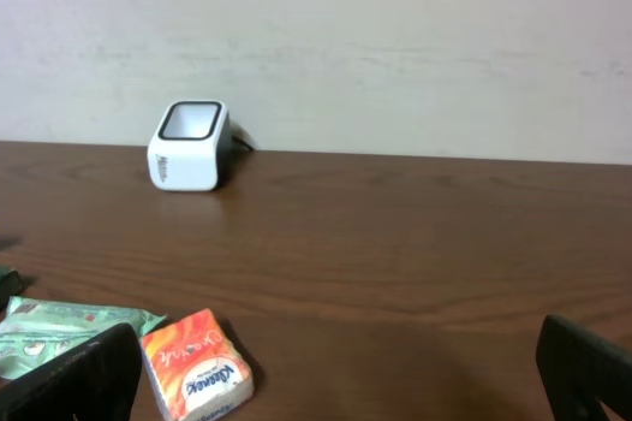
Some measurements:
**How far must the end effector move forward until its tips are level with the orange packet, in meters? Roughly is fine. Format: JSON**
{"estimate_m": 0.10}

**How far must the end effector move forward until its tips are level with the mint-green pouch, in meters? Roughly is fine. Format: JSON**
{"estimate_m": 0.14}

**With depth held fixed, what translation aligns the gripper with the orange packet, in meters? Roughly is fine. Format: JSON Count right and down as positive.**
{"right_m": -0.08, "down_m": 0.12}

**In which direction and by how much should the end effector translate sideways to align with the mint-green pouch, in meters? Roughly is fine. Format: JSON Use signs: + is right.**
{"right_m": -0.20}

